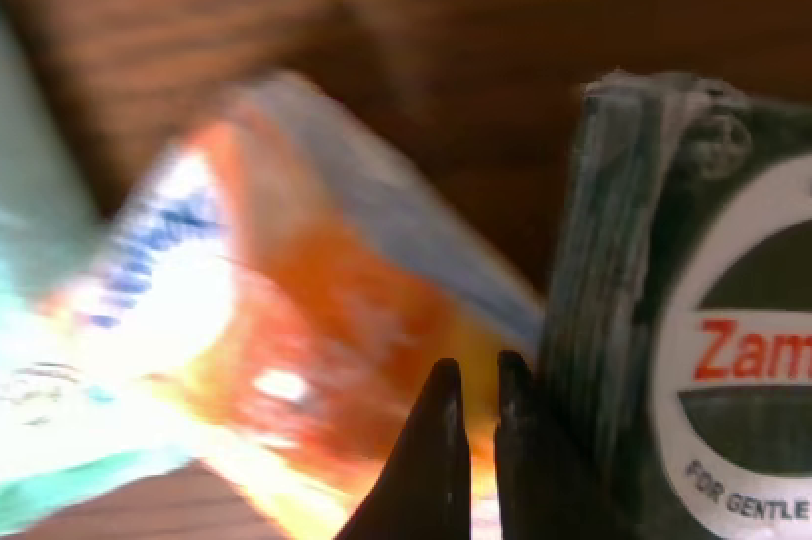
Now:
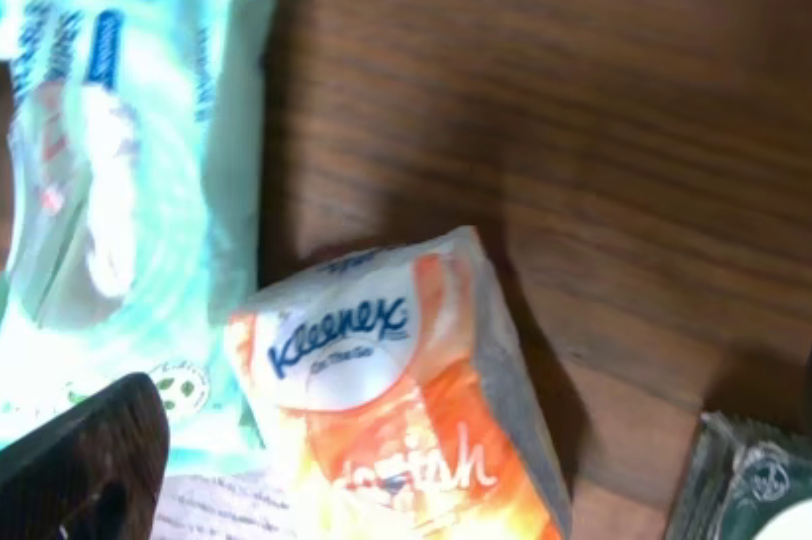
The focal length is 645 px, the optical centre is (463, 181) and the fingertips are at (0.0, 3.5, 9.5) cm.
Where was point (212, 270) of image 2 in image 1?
[10, 256]
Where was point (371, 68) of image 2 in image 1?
out of view
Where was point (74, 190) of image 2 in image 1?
out of view
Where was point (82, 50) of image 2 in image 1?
out of view
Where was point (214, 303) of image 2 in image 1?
[35, 290]
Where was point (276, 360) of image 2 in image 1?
[107, 325]
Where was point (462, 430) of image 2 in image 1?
[351, 300]
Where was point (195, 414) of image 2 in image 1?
[83, 416]
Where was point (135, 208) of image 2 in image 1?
out of view
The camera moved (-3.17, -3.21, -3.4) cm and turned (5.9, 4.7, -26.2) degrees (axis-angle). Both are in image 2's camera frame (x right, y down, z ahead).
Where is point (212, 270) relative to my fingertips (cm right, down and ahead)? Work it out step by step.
In image 1: (10, 256)
Lens distortion: small
Corrected for the turn = (10, 256) rotated by (-5.9, -4.7, 26.2) degrees = (-74, 93)
Shift in x = -74 - 212 = -286 px
Pixels from centre = -74 - 463 = -537 px
Depth = (focal length * move right - pixels from centre * move ahead) / shift = (645 * (-3.17) - (-537) * (-3.4)) / (-286) = (-2044.65 - 1825.8) / (-286) = -3870.45 / (-286) = 13.5 cm
Right of the camera = (x - centre x) * depth / focal length = (212 - 463) * 13.5 / 645 = -5.3 cm
Down from the camera = (y - centre y) * depth / focal length = (270 - 181) * 13.5 / 645 = 1.9 cm
From the fingertips = (right, down, depth) - fingertips = (-5.3, 1.9, 13.5) - (0.0, 3.5, 9.5) = (-5.3, -1.6, 4.0) cm
If I closed now, would that point be between the fingertips? no
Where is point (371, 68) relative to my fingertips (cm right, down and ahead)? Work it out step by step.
In image 1: out of view, so can't triangulate
Estimated depth: about 15.9 cm
Right of the camera = (x - centre x) * depth / focal length = (371 - 463) * 15.9 / 645 = -2.3 cm
Down from the camera = (y - centre y) * depth / focal length = (68 - 181) * 15.9 / 645 = -2.8 cm
From the fingertips = (right, down, depth) - fingertips = (-2.3, -2.8, 15.9) - (0.0, 3.5, 9.5) = (-2.3, -6.3, 6.4) cm
If I closed now, would that point be between the fingertips? no
